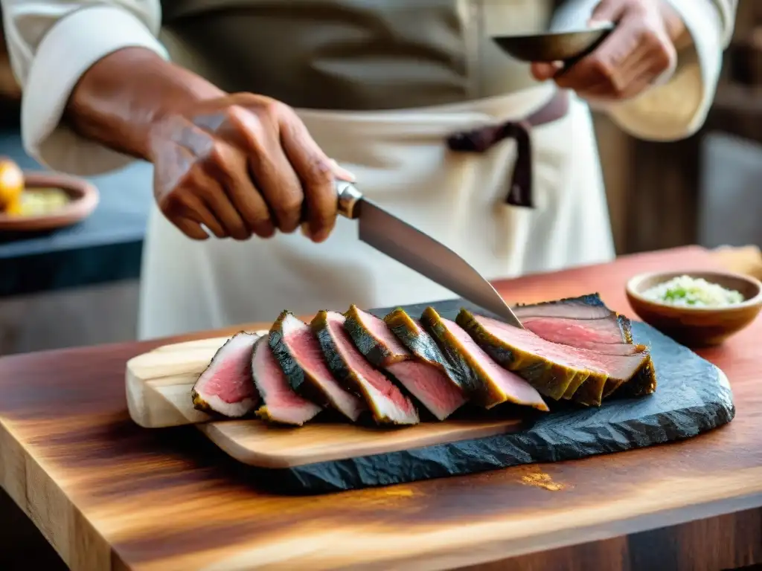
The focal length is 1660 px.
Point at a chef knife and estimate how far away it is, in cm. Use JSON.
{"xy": [420, 252], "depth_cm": 133.6}
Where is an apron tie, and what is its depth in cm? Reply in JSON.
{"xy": [522, 145], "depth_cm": 155.4}
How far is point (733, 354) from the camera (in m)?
1.351
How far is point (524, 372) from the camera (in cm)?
121.5
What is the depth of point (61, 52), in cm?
139.3
